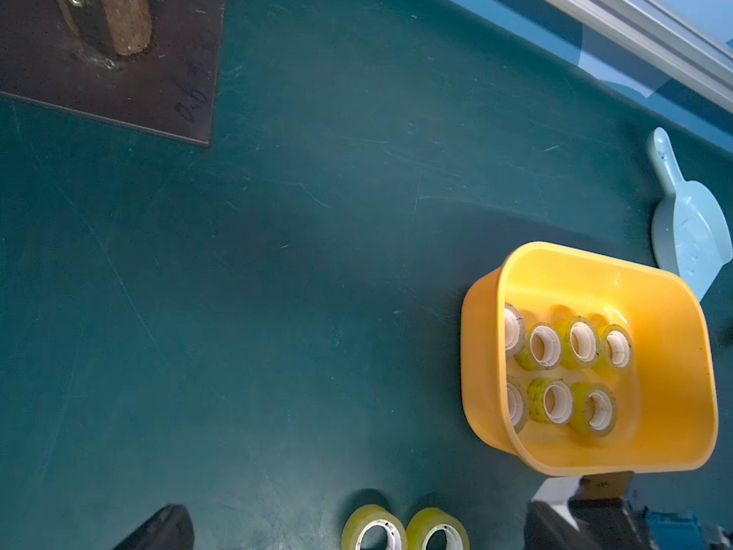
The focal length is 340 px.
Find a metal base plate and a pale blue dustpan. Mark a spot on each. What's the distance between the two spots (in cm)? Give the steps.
Metal base plate: pixel (153, 92), depth ≈ 24.5 cm
Pale blue dustpan: pixel (691, 234), depth ≈ 41.9 cm
Difference in the image plane ≈ 56.5 cm
Depth difference = 41.9 − 24.5 = 17.4 cm
Straight-line distance = √(difference in the image plane² + depth difference²) = √(56.5² + 17.4²) = 59.1 cm
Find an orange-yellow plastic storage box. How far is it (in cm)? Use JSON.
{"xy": [557, 281], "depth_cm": 33.0}
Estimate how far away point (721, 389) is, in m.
0.41
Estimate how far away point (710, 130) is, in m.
0.48
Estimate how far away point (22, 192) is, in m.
0.21
